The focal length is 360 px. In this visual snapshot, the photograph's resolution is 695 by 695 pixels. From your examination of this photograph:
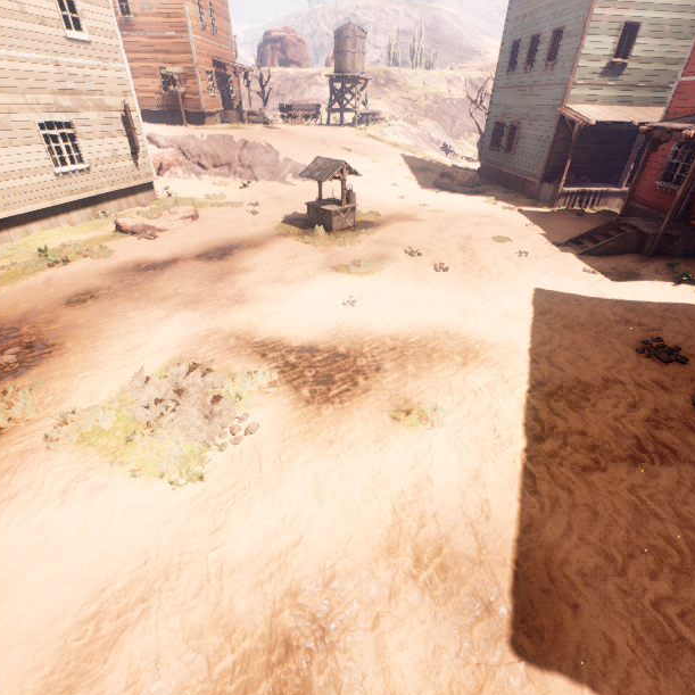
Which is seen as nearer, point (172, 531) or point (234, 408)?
point (172, 531)

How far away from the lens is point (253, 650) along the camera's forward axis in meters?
3.29

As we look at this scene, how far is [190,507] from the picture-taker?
14.5 ft

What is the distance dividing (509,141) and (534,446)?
2185 centimetres

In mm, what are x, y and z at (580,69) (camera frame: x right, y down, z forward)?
(10242, -12168, 15681)

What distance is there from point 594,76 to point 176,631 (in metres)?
22.9

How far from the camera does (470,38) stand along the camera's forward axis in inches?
2536

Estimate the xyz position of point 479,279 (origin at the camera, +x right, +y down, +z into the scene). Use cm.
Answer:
(368, -190, 1004)

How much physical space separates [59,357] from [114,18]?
14.5 meters

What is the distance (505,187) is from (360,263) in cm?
1616

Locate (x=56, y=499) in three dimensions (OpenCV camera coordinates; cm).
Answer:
(-353, 185, 449)

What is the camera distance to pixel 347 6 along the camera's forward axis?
67332mm

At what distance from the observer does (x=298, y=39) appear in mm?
52948

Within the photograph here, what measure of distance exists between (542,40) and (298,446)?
23128 millimetres

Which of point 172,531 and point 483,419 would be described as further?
point 483,419

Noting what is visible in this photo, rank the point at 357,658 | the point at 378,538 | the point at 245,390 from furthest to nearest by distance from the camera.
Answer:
the point at 245,390 > the point at 378,538 > the point at 357,658

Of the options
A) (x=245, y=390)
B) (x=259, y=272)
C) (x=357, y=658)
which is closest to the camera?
(x=357, y=658)

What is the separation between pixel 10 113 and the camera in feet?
36.3

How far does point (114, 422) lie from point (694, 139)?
14776 millimetres

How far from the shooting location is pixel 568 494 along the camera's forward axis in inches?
179

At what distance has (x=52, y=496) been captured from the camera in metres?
4.53

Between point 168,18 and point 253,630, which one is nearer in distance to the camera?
point 253,630

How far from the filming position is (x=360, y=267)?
10.3m
